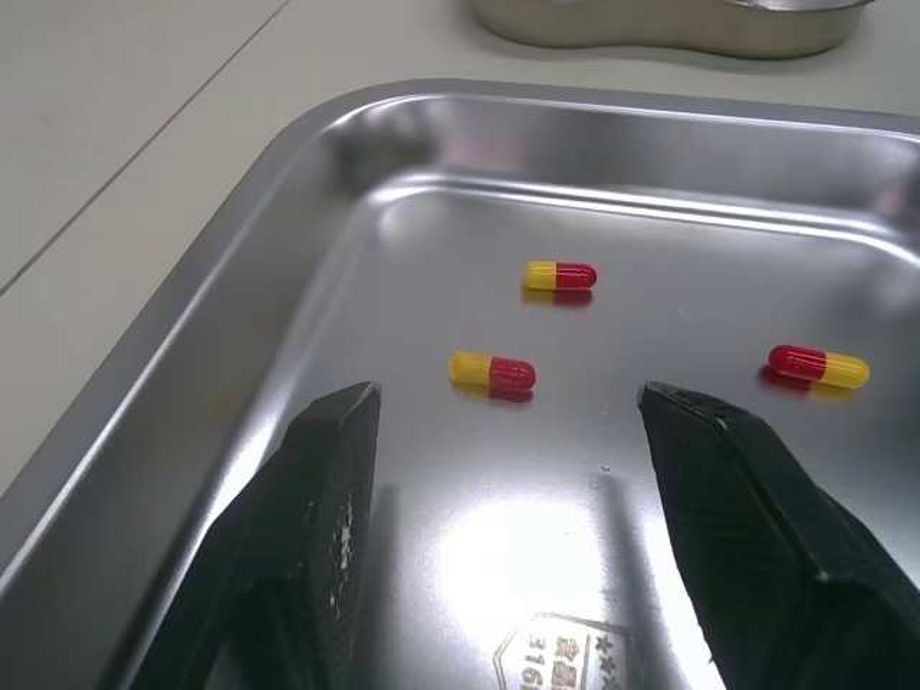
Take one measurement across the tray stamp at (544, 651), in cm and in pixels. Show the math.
True size ≈ 2.3 cm
Edge pixels: (496, 651), (626, 651)
Size in pixels = 626 − 496 = 130 px
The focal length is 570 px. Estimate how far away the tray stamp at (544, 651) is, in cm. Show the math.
Depth = focal length × true size ÷ size in pixels = 570 × 2.3 ÷ 130 = 10.1 cm
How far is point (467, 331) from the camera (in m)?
0.145
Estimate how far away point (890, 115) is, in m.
0.156
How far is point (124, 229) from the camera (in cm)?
17.7
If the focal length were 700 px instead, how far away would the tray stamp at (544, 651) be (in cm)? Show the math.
Depth = focal length × true size ÷ size in pixels = 700 × 2.3 ÷ 130 = 12.4 cm
